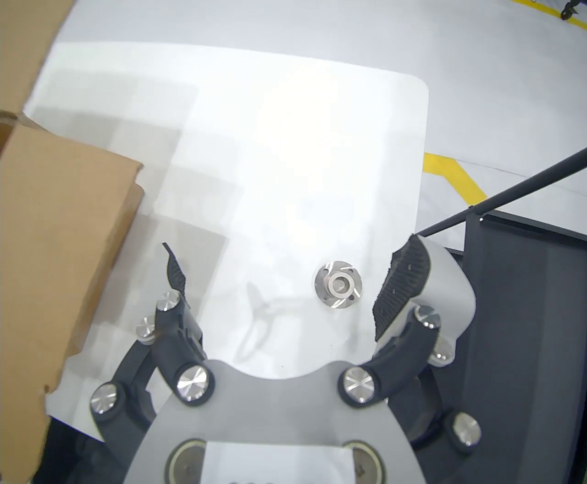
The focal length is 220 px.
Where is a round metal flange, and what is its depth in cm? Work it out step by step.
Pixel: (337, 281)
Edge pixels: (330, 261), (345, 307)
Size in pixels = sqrt((345 - 330)**2 + (307 - 261)**2) = 48 px
Physical size ~ 5.9 cm
Depth = focal length * physical size / size in pixels = 220 * 5.9 / 48 = 27.0 cm
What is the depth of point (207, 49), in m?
0.36
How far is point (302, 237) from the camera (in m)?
0.29
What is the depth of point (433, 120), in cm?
102.0
